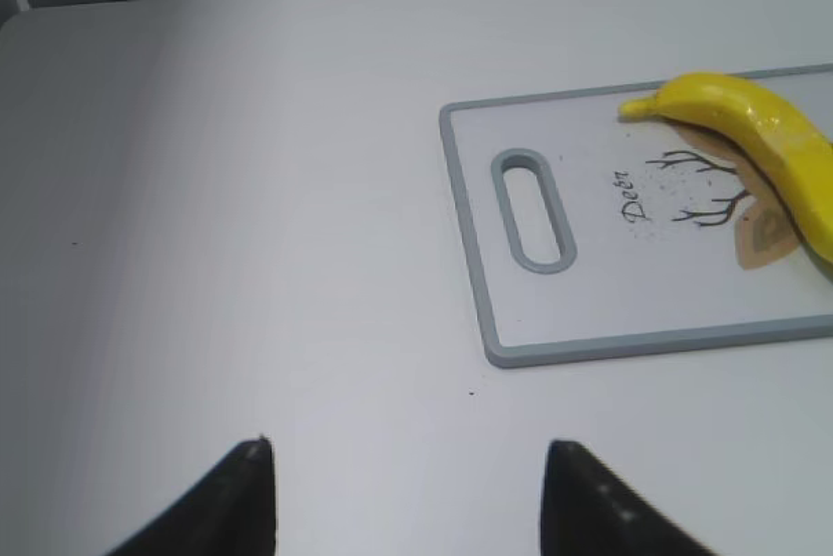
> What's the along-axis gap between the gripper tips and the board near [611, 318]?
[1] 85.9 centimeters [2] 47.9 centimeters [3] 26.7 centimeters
3
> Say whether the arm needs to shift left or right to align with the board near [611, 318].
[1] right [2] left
1
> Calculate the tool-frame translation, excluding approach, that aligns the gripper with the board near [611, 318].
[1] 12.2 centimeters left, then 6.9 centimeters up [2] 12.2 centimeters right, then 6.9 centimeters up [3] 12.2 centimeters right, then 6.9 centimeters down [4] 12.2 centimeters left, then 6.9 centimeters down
3
